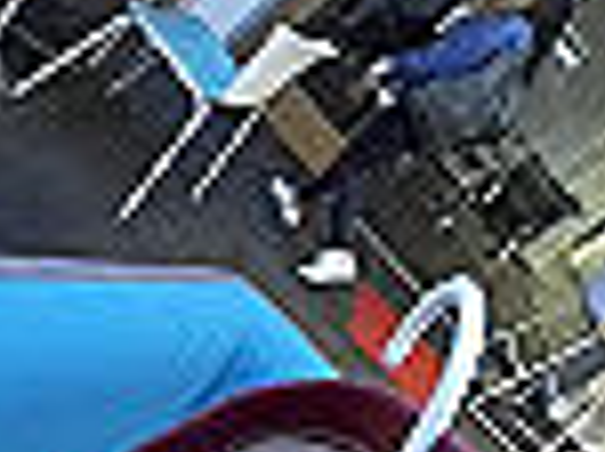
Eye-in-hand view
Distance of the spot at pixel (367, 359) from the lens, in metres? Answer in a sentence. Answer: Relative to the camera, the spot at pixel (367, 359) sits at a depth of 2.683 m.
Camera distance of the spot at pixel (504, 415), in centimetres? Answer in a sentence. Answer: The spot at pixel (504, 415) is at a depth of 331.3 cm.
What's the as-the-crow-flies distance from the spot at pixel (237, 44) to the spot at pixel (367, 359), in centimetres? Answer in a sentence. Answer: The distance separating the spot at pixel (237, 44) and the spot at pixel (367, 359) is roughly 180.0 cm.
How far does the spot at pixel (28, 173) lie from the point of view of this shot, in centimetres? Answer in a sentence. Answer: Seen from the camera, the spot at pixel (28, 173) lies at a depth of 198.0 cm.
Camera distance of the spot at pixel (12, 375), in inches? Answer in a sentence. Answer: The distance between the lens and the spot at pixel (12, 375) is 22.9 in.
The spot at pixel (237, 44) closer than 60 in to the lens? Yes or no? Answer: No
